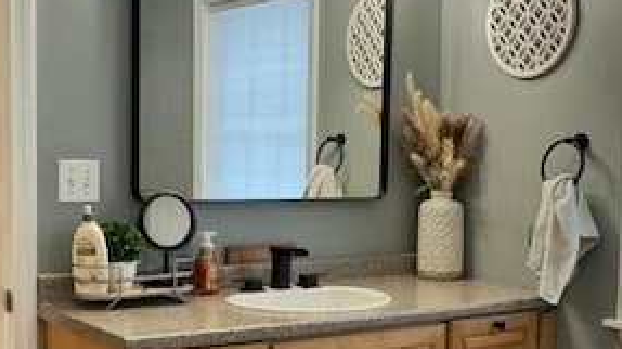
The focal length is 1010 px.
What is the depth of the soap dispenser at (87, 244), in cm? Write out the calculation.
Opposite edges: (86, 204), (92, 295)
Actual size ≈ 22.9 cm
Size in the image = √((92 − 86)² + (295 − 204)²) = 91 px
Distance = focal length × actual size / size in the image = 1010 × 22.9 / 91 = 254.2 cm
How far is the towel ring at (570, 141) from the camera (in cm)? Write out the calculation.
Opposite edges: (541, 157), (588, 156)
Actual size ≈ 13.6 cm
Size in the image = √((588 − 541)² + (157 − 156)²) = 47 px
Distance = focal length × actual size / size in the image = 1010 × 13.6 / 47 = 292.3 cm
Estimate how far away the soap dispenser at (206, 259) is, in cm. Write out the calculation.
Opposite edges: (208, 231), (205, 294)
Actual size ≈ 17.6 cm
Size in the image = √((208 − 205)² + (294 − 231)²) = 63 px
Distance = focal length × actual size / size in the image = 1010 × 17.6 / 63 = 282.2 cm
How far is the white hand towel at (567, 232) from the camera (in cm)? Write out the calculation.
Opposite edges: (573, 177), (547, 303)
Actual size ≈ 36.4 cm
Size in the image = √((573 − 547)² + (303 − 177)²) = 129 px
Distance = focal length × actual size / size in the image = 1010 × 36.4 / 129 = 285.0 cm
